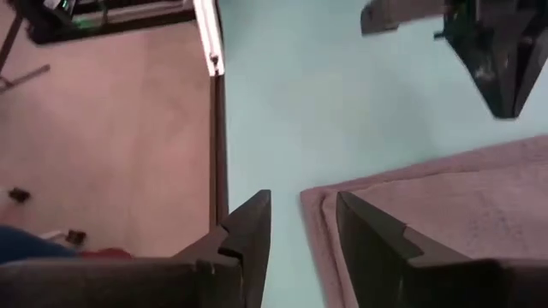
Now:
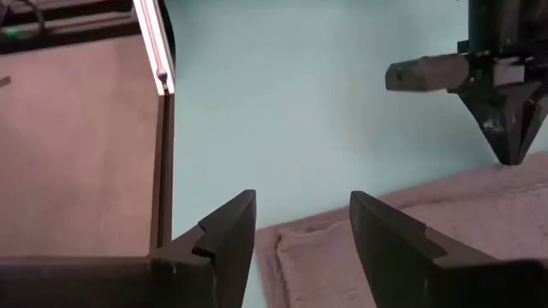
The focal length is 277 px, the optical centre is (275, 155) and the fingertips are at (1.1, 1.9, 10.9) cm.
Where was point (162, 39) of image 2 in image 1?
[215, 23]
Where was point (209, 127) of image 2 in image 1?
[257, 104]
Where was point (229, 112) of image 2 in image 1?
[275, 90]
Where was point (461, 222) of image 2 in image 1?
[486, 189]
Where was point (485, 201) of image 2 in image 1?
[508, 171]
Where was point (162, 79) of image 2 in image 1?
[213, 61]
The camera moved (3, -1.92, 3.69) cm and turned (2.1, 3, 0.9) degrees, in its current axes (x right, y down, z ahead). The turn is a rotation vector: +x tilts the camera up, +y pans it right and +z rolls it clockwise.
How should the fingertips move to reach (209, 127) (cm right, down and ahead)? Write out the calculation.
In image 1: (257, 104)
Lens distortion: small
Corrected for the turn = (257, 104) rotated by (-2.1, -3, -0.9) degrees = (242, 115)
Shift in x = 242 - 209 = 33 px
Pixels from centre = 242 - 275 = -33 px
Depth = (focal length * move right - pixels from centre * move ahead) / shift = (277 * 3 - (-33) * 3.69) / 33 = (831 - (-121.77)) / 33 = 952.77 / 33 = 28.9 cm
Right of the camera = (x - centre x) * depth / focal length = (209 - 275) * 28.9 / 277 = -6.9 cm
Down from the camera = (y - centre y) * depth / focal length = (127 - 155) * 28.9 / 277 = -2.9 cm
Offset = (right, down, depth) - fingertips = (-6.9, -2.9, 28.9) - (1.1, 1.9, 10.9) = (-8.0, -4.8, 18.0) cm
Between the fingers? no
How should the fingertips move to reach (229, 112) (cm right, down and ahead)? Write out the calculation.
In image 1: (275, 90)
Lens distortion: small
Corrected for the turn = (275, 90) rotated by (-2.1, -3, -0.9) degrees = (260, 101)
Shift in x = 260 - 229 = 31 px
Pixels from centre = 260 - 275 = -15 px
Depth = (focal length * move right - pixels from centre * move ahead) / shift = (277 * 3 - (-15) * 3.69) / 31 = (831 - (-55.35)) / 31 = 886.35 / 31 = 28.6 cm
Right of the camera = (x - centre x) * depth / focal length = (229 - 275) * 28.6 / 277 = -4.7 cm
Down from the camera = (y - centre y) * depth / focal length = (112 - 155) * 28.6 / 277 = -4.4 cm
Offset = (right, down, depth) - fingertips = (-4.7, -4.4, 28.6) - (1.1, 1.9, 10.9) = (-5.8, -6.3, 17.7) cm
Between the fingers? no
